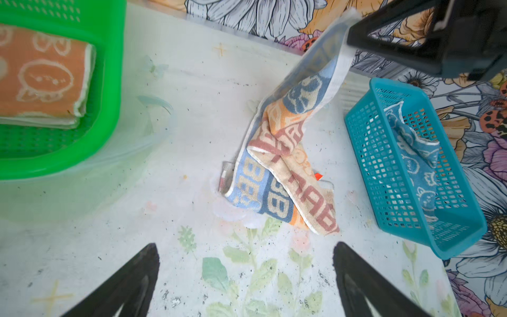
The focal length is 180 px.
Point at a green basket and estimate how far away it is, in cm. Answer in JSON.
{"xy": [50, 145], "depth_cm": 22.0}
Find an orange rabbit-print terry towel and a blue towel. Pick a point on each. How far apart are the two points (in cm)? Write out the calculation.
Orange rabbit-print terry towel: pixel (46, 64), depth ~ 22.7 cm
Blue towel: pixel (419, 150), depth ~ 46.6 cm
Difference across the image ~ 71.7 cm
Depth difference = 46.6 - 22.7 = 23.9 cm
Straight-line distance = sqrt(difference across the image**2 + depth difference**2) = sqrt(71.7**2 + 23.9**2) = 75.6 cm
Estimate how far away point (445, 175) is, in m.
0.454
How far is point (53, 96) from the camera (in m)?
0.217
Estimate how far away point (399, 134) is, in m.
0.507
